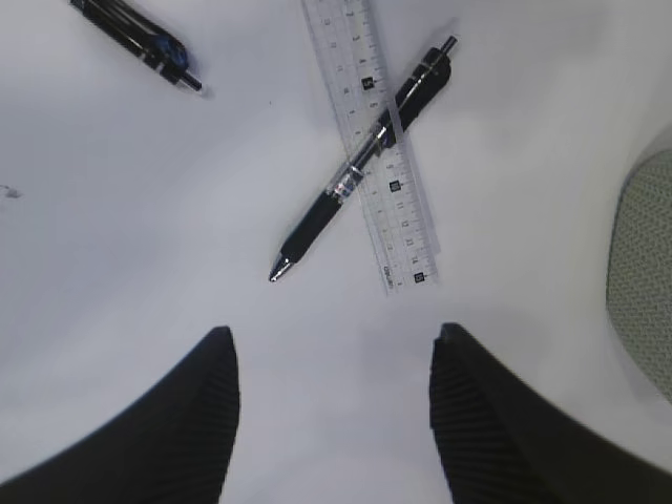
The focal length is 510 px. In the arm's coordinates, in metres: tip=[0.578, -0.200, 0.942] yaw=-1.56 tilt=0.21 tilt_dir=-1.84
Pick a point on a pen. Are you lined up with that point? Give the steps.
Pen: at (145, 39)
Spot straight below the gripper: (266, 146)
Error right in the image ≈ -0.046 m
Error up in the image ≈ 0.049 m
Image right, in the arm's axes = (cos(yaw), sin(yaw)) = (cos(-1.56), sin(-1.56)) = (0.011, -1.000)
Image up, in the arm's axes = (-sin(yaw), cos(yaw)) = (1.000, 0.011)
Move = error right × image right + error up × image up = -0.046 × (0.011, -1.000) + 0.049 × (1.000, 0.011) = (0.048, 0.047) m
Goal = tip + move = (0.578, -0.200) + (0.048, 0.047) = (0.626, -0.153) m
Distance to move = √(0.048² + 0.047²) = 0.067 m
Lined up (within 0.02 m)? 0.067 ≥ 0.02, so no
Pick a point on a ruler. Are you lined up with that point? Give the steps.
Ruler: at (341, 25)
Spot straight below the gripper: (266, 146)
Error right in the image ≈ 0.038 m
Error up in the image ≈ 0.052 m
Image right, in the arm's axes = (cos(yaw), sin(yaw)) = (cos(-1.56), sin(-1.56)) = (0.011, -1.000)
Image up, in the arm's axes = (-sin(yaw), cos(yaw)) = (1.000, 0.011)
Move = error right × image right + error up × image up = 0.038 × (0.011, -1.000) + 0.052 × (1.000, 0.011) = (0.052, -0.037) m
Goal = tip + move = (0.578, -0.200) + (0.052, -0.037) = (0.630, -0.237) m
Distance to move = √(0.052² + (-0.037)²) = 0.064 m
Lined up (within 0.02 m)? 0.064 ≥ 0.02, so no
